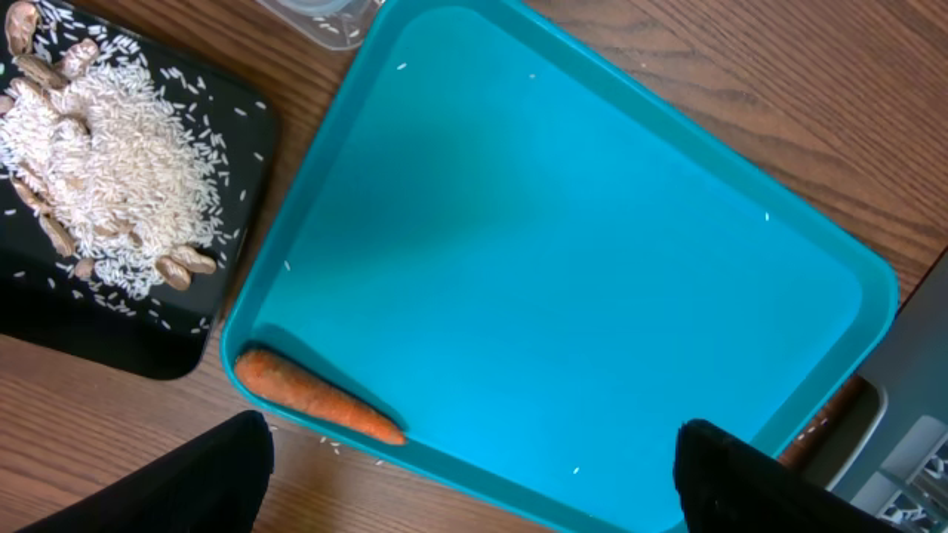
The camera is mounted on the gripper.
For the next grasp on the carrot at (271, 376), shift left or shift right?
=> left
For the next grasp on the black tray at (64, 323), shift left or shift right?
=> left
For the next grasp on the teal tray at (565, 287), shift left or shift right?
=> right
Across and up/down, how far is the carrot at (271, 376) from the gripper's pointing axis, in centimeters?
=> 12.9cm to the left, 12.4cm down
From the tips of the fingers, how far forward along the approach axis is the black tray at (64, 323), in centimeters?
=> about 18.3cm
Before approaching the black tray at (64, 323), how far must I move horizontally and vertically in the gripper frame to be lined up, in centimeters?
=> 25.8cm to the left, 9.1cm down
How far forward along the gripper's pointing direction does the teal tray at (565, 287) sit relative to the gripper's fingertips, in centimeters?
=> about 22.0cm
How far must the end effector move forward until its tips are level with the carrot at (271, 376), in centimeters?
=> about 17.2cm
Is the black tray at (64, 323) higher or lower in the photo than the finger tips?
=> higher
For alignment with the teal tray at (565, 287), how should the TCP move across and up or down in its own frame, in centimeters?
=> 6.2cm to the right, 8.6cm down
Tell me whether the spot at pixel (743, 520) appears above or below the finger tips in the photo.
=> below
